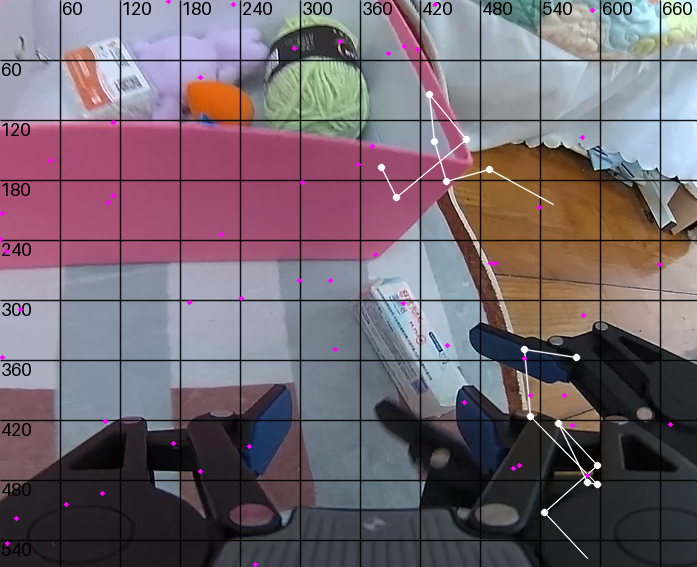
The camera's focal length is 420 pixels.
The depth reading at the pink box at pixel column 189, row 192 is 17.9 centimetres.
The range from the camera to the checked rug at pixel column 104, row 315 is 20.0 centimetres.
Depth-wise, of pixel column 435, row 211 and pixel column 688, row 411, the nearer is pixel column 688, row 411.
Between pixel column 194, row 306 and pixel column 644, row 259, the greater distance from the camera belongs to pixel column 644, row 259.
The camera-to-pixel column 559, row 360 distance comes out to 17.4 centimetres.
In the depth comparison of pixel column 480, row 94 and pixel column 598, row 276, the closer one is pixel column 480, row 94.
